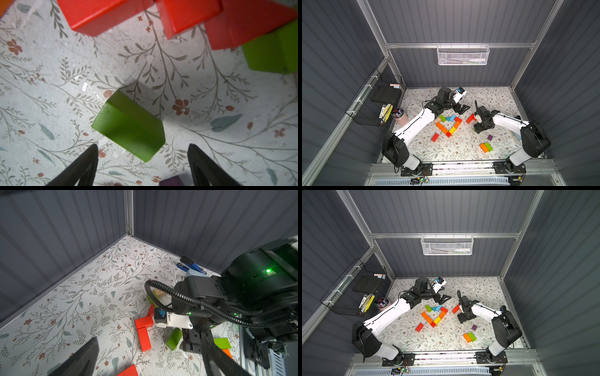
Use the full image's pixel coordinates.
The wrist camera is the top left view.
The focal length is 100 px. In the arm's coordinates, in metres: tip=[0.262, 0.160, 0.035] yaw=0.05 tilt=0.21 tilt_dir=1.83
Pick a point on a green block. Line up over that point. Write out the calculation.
Green block: pixel (128, 127)
Spot straight below the gripper: (145, 150)
Offset right in the picture ~ -0.014 m
Offset up in the picture ~ 0.023 m
Picture right, in the arm's axes = (cos(yaw), sin(yaw)) = (cos(0.05), sin(0.05)) = (0.999, 0.050)
Picture up, in the arm's axes = (-sin(yaw), cos(yaw)) = (-0.050, 0.999)
Move = offset right * picture right + offset up * picture up = -0.014 * (0.999, 0.050) + 0.023 * (-0.050, 0.999) = (-0.015, 0.022) m
New position = tip + move = (0.262, 0.160) + (-0.015, 0.022) = (0.247, 0.182) m
Distance to move = sqrt((-0.015)**2 + 0.022**2) = 0.027 m
Already lined up (within 0.02 m)? 0.027 >= 0.02, so no
